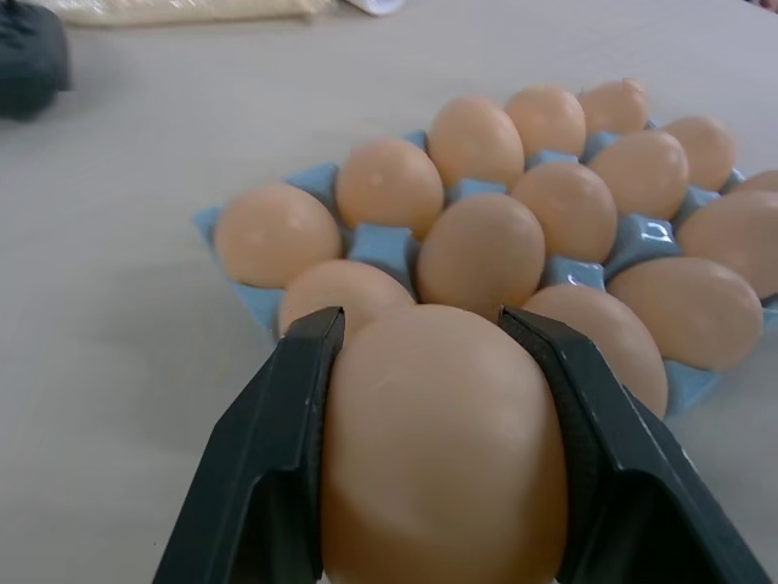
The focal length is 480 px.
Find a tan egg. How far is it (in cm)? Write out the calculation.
Position in the image: (700, 313)
Endpoints: (655, 261), (739, 360)
Size in pixels = √((739 − 655)² + (360 − 261)²) = 130 px
Real size ≈ 3.8 cm
Depth = focal length × real size / size in pixels = 480 × 3.8 / 130 = 14.0 cm
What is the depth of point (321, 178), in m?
0.172
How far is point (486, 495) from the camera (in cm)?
6.1
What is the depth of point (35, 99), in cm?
22.0
